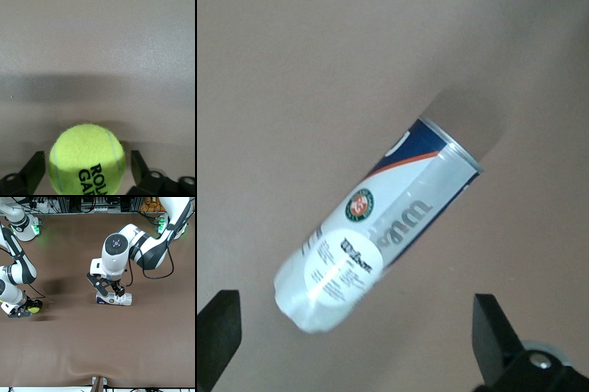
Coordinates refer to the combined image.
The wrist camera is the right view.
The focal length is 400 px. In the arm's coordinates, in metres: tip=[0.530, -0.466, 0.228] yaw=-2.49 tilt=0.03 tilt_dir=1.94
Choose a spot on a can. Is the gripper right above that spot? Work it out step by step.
Can: pixel (373, 240)
Where the gripper would land: (371, 220)
Gap right in the image ≈ 0.002 m
Gap up in the image ≈ -0.017 m
Image right, in the arm's axes = (cos(yaw), sin(yaw)) = (cos(-2.49), sin(-2.49)) = (-0.795, -0.606)
Image up, in the arm's axes = (-sin(yaw), cos(yaw)) = (0.606, -0.795)
Move = gap right × image right + gap up × image up = 0.002 × (-0.795, -0.606) + (-0.017) × (0.606, -0.795) = (-0.012, 0.012) m
Target = tip + move = (0.530, -0.466) + (-0.012, 0.012) = (0.518, -0.454) m
Distance to move = √((-0.012)² + 0.012²) = 0.017 m
Lined up (within 0.02 m)? 0.017 < 0.02, so yes
